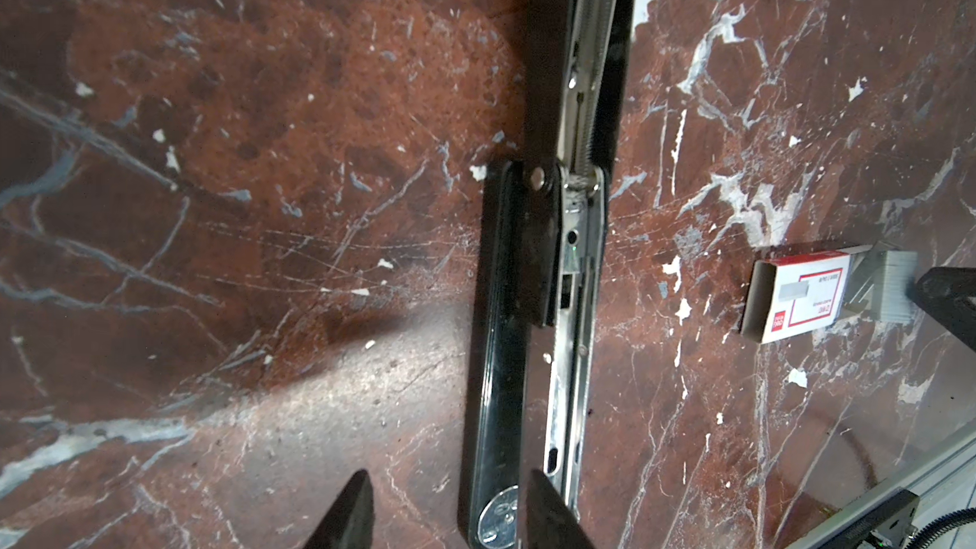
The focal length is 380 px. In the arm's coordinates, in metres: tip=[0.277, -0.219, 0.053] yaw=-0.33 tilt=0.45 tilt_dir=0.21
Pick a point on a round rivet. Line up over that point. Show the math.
Round rivet: pixel (538, 179)
Where the gripper would land: (395, 400)
Error right in the image ≈ 0.039 m
Error up in the image ≈ 0.071 m
Image right, in the arm's axes = (cos(yaw), sin(yaw)) = (cos(-0.33), sin(-0.33)) = (0.946, -0.324)
Image up, in the arm's axes = (-sin(yaw), cos(yaw)) = (0.324, 0.946)
Move = error right * image right + error up * image up = 0.039 * (0.946, -0.324) + 0.071 * (0.324, 0.946) = (0.060, 0.055) m
New position = tip + move = (0.277, -0.219) + (0.060, 0.055) = (0.337, -0.164) m
Length of the move = sqrt(0.060^2 + 0.055^2) = 0.081 m
Lined up before moving (within 0.02 m)? 0.081 >= 0.02, so no
